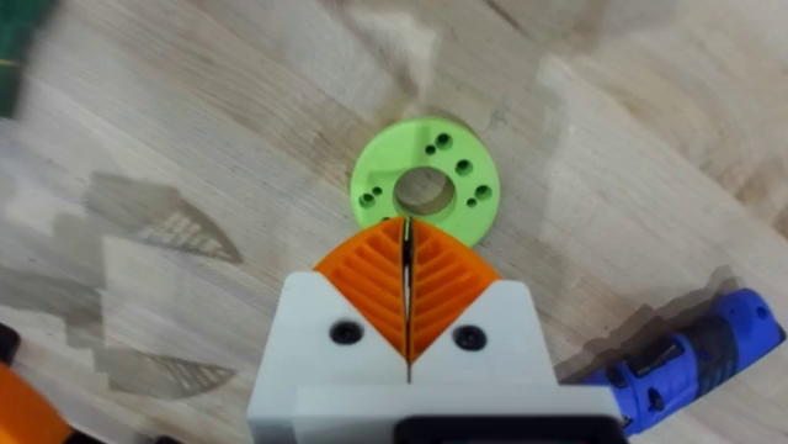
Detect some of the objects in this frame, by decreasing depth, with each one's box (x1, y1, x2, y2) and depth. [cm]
blue power tool: [581, 290, 786, 437]; 28.5 cm
green plastic ring: [350, 117, 500, 247]; 25.3 cm

